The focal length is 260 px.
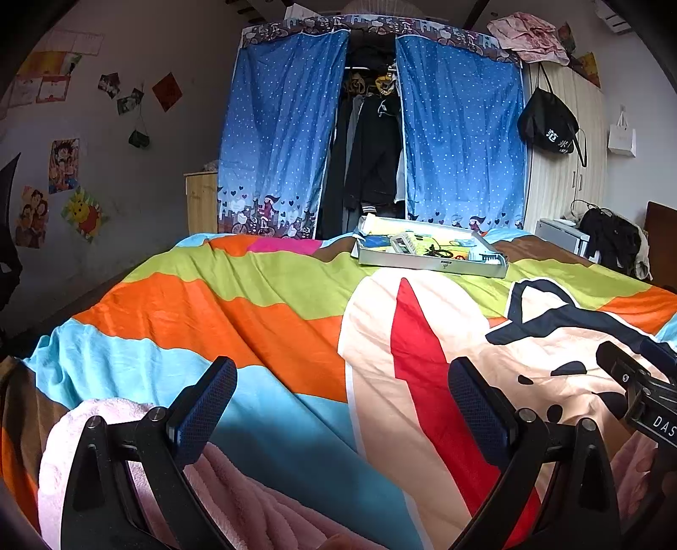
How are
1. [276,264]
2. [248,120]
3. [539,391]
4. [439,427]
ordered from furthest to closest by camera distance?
[248,120] → [276,264] → [539,391] → [439,427]

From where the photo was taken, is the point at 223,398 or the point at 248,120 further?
the point at 248,120

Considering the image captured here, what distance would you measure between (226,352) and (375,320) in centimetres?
24.2

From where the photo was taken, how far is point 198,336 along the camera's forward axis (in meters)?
0.329

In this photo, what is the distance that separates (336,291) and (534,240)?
70.9cm

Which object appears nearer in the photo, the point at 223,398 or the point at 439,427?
the point at 223,398

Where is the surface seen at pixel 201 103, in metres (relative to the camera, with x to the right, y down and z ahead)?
(-1.474, -1.937, 1.959)

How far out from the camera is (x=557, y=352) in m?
0.352

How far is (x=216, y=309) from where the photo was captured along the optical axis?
15.13 inches

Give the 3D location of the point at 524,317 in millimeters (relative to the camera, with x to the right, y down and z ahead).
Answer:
(377, 67, 431)

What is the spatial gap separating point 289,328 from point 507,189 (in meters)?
1.219

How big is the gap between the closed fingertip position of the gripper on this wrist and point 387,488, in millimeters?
153

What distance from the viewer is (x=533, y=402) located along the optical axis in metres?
0.248

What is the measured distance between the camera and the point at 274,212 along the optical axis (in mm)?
1279

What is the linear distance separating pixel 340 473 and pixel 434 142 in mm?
1305

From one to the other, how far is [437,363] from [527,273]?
38.9 cm

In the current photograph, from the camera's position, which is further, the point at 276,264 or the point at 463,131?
the point at 463,131

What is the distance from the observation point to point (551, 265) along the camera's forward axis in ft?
1.777

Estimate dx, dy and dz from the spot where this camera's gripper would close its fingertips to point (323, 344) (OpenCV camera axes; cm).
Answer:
(-2.3, 4.8, 22.9)

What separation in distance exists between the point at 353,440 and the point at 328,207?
117.1 centimetres

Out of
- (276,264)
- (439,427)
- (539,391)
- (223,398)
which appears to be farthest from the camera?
(276,264)

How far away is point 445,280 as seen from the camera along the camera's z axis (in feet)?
1.617

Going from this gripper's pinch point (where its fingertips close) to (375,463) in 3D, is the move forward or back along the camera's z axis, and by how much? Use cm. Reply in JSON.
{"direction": "forward", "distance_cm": 6.9}

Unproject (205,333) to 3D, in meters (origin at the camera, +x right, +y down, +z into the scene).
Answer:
(-0.198, 0.071, 0.341)

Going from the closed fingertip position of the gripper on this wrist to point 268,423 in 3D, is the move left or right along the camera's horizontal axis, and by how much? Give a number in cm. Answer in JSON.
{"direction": "left", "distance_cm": 7.0}

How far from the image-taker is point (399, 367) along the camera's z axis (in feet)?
1.177

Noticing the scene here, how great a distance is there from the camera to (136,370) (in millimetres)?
252
